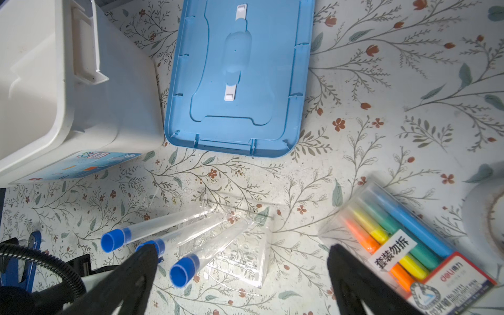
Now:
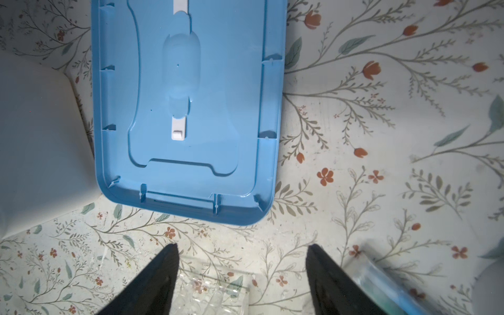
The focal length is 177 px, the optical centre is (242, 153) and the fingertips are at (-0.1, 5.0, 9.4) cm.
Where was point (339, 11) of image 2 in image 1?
[349, 15]
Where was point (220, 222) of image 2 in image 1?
[254, 161]
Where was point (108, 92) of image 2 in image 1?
[181, 71]
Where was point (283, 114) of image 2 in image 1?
[308, 81]
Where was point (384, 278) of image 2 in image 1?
[386, 196]
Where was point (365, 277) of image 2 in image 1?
[371, 198]
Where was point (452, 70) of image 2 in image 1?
[430, 48]
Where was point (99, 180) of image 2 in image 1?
[165, 130]
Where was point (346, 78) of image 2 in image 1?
[354, 56]
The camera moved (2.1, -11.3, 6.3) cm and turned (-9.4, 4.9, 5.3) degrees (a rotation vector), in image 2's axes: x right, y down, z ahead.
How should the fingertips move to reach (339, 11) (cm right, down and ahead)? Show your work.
Match in image 1: (349, 15)
Lens distortion: small, but non-square pixels can throw off triangulation
Depth ≈ 17.2 cm
Right of the camera ≈ 9.5 cm
Down from the camera ≈ -12.9 cm
From the fingertips = (right, down, depth) − fingertips = (9.5, -12.9, 17.2) − (-0.1, 5.0, 9.4) = (9.6, -17.9, 7.8) cm
Is that point where the fingertips would close? no
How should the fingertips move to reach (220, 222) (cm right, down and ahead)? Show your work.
Match in image 1: (254, 161)
Lens distortion: small
Corrected for the turn = (254, 161) rotated by (9.4, -4.9, -5.3) degrees = (238, 131)
Parallax in y = 131 − 222 = -91 px
Pixels from centre = 131 − 153 = -22 px
Depth = (focal length × move down − pixels from centre × move ahead) ÷ parallax = (177 × (-11.3) − (-22) × 6.3) ÷ (-91) = (-2000.1 − (-138.6)) ÷ (-91) = -1861.5 ÷ (-91) = 20.5 cm
Right of the camera ≈ -2.6 cm
Down from the camera ≈ 7.5 cm
From the fingertips = (right, down, depth) − fingertips = (-2.6, 7.5, 20.5) − (-0.1, 5.0, 9.4) = (-2.5, 2.5, 11.1) cm
Is that point where the fingertips would close? no
